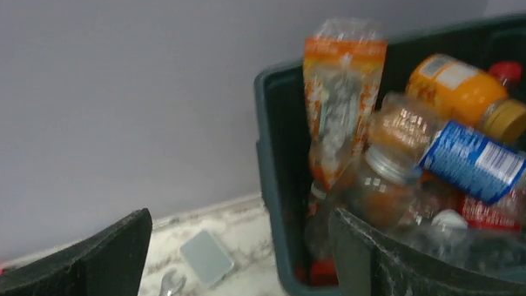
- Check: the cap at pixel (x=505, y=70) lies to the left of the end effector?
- no
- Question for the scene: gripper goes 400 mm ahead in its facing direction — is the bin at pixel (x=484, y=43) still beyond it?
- no
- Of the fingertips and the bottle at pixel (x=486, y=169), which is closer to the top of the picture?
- the bottle at pixel (x=486, y=169)
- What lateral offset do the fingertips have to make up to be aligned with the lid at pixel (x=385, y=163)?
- right by 127 mm
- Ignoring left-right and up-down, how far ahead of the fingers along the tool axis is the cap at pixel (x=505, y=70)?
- 253 mm
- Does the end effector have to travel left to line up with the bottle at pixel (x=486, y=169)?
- no
